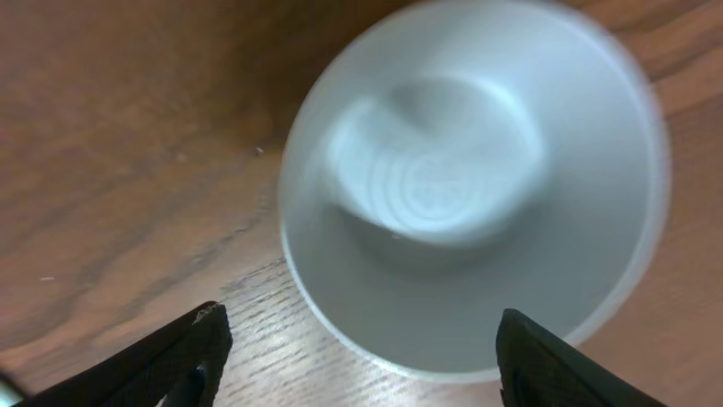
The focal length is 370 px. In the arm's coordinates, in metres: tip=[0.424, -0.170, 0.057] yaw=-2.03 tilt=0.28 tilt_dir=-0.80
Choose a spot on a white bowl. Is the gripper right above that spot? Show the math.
White bowl: at (472, 190)
Going straight down, the gripper lands at: (346, 270)
Offset right in the picture ≈ 0.054 m
Offset up in the picture ≈ 0.029 m
Picture right, in the arm's axes = (cos(yaw), sin(yaw)) = (cos(-2.03), sin(-2.03)) = (-0.443, -0.896)
Picture up, in the arm's axes = (-sin(yaw), cos(yaw)) = (0.896, -0.443)
Move = offset right × picture right + offset up × picture up = 0.054 × (-0.443, -0.896) + 0.029 × (0.896, -0.443) = (0.002, -0.061) m
Target = tip + move = (0.424, -0.170) + (0.002, -0.061) = (0.426, -0.231) m
Length of the move = √(0.002² + (-0.061)²) = 0.061 m
Lined up (within 0.02 m)? 0.061 ≥ 0.02, so no
